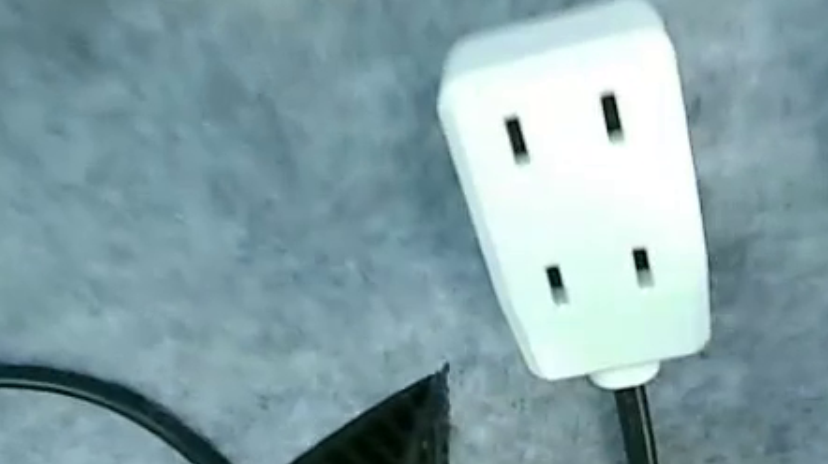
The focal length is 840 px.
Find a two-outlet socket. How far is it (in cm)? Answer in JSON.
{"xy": [579, 191], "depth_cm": 9.8}
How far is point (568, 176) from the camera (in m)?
0.097
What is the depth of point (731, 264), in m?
0.127
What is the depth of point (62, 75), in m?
0.121
